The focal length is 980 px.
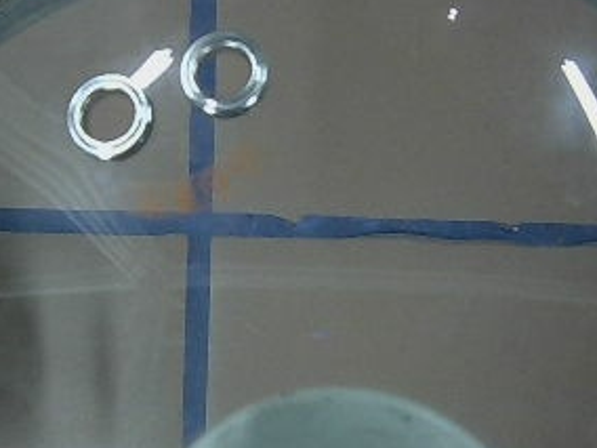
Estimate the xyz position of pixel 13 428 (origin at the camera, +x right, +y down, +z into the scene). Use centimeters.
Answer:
(-12.2, 8.7, 41.3)

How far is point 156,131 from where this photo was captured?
39.7 cm

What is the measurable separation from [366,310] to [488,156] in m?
0.080

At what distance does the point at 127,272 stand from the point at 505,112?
0.550 ft

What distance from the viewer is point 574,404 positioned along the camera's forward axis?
413mm

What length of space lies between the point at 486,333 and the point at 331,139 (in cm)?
10.3

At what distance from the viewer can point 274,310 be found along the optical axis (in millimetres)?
407

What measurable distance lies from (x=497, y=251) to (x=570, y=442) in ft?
0.289

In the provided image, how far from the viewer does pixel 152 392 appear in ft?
1.349

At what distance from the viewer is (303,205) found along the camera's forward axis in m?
0.401

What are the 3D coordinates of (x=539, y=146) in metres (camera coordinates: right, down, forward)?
(0.097, -0.031, 0.399)

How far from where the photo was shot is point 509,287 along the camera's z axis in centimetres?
40.6

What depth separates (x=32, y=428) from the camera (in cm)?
41.3

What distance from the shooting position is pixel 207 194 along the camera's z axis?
40.0cm

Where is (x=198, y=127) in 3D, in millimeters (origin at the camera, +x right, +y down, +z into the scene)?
(-41, -39, 397)

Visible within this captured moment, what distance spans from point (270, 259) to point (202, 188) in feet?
0.133

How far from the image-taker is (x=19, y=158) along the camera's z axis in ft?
1.302

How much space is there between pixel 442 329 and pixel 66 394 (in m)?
0.161
